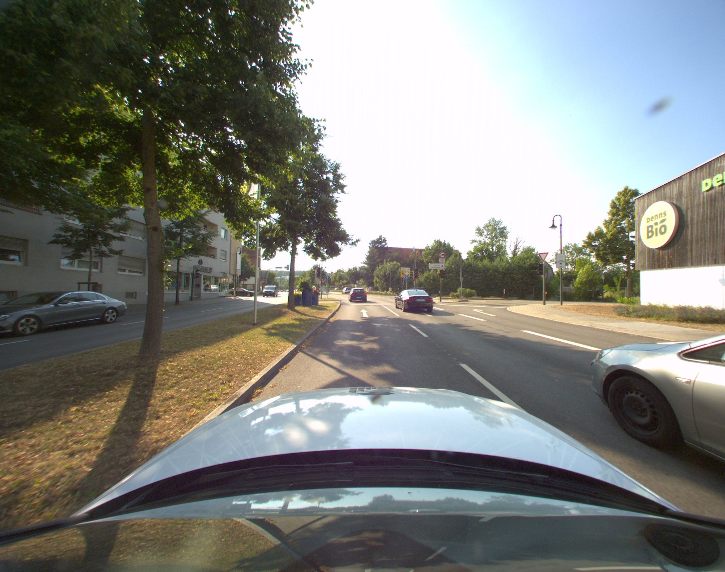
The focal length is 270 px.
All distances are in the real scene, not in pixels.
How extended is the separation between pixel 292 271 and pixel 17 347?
10.4 m

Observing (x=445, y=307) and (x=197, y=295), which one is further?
(x=197, y=295)

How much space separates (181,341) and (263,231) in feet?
30.3

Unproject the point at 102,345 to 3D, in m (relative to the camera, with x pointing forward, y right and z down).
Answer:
(7.18, -7.02, 1.60)

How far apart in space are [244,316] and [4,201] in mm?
12417

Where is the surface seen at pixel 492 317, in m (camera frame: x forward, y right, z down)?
(13.53, 6.22, 1.64)

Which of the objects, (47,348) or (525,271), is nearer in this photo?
(47,348)

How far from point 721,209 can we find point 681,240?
2855 millimetres

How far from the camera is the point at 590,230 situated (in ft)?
76.2

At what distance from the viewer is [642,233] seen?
19.4 m

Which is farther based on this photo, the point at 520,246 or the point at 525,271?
the point at 520,246

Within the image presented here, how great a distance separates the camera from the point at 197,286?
29217 mm

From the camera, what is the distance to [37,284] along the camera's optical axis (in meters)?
14.2

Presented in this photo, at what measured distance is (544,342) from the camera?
736cm

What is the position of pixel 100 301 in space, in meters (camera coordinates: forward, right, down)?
(11.42, -11.23, 0.71)

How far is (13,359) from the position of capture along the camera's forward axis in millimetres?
5913

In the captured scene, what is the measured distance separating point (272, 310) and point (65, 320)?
817 centimetres

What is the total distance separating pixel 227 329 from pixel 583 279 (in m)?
44.2

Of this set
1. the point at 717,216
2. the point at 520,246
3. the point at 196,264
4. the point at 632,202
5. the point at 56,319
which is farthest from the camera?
the point at 520,246

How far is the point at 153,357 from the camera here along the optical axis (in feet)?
16.7

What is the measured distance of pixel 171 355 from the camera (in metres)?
5.22

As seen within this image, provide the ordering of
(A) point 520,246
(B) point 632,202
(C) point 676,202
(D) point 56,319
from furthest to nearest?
(A) point 520,246 > (B) point 632,202 > (C) point 676,202 > (D) point 56,319

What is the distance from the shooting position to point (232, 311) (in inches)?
676
